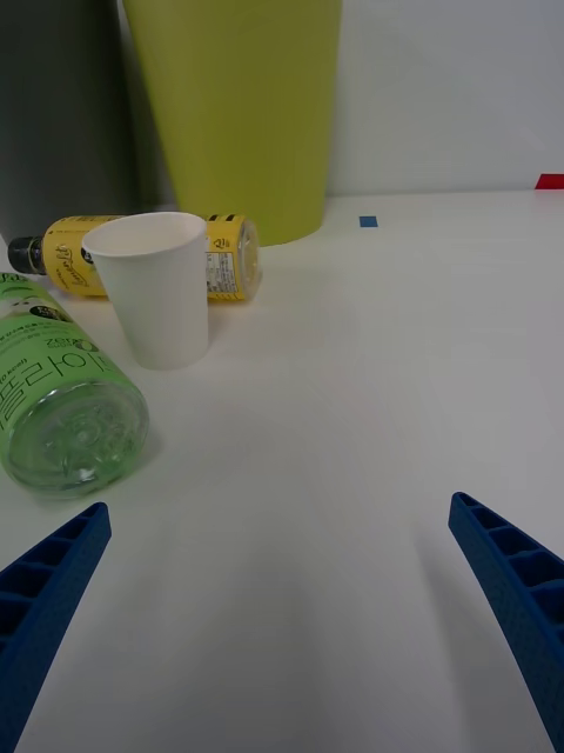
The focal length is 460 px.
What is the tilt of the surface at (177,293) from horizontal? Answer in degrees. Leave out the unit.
81
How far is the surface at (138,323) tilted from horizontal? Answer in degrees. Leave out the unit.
82
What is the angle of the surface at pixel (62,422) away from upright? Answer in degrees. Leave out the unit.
5
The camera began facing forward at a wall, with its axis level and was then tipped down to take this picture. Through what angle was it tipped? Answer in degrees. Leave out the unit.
36
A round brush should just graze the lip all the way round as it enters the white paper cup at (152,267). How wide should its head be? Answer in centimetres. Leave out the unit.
6.4
